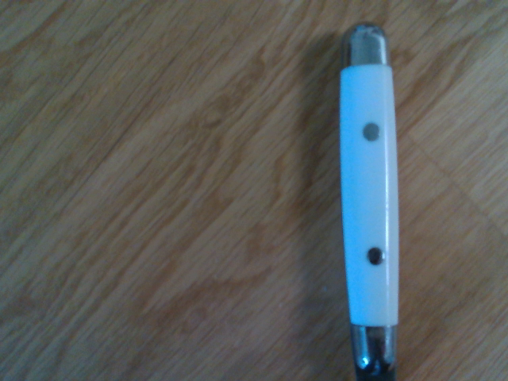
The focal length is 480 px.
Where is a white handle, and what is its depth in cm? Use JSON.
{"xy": [367, 109], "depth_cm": 13.7}
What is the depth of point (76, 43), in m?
0.150
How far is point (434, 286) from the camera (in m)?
0.148
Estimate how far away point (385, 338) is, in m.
0.135
